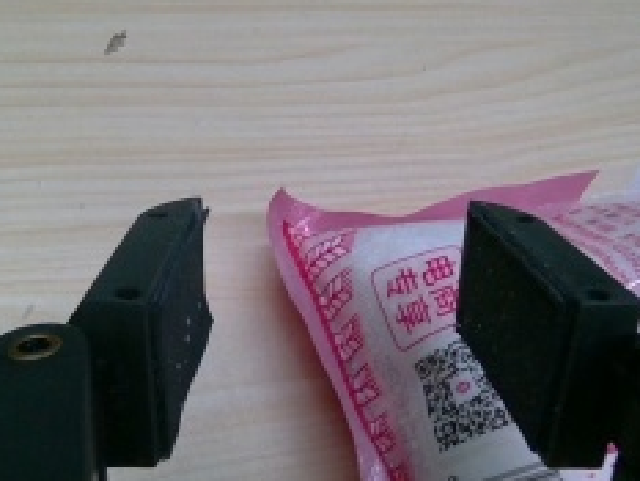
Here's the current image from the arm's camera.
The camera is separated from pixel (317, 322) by 16.1 cm.
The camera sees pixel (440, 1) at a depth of 29.0 cm.
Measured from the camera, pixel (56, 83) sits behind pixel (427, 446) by 8.3 cm.
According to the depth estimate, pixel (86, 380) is 6.4 cm from the camera.
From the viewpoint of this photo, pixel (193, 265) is 9.7 cm away.
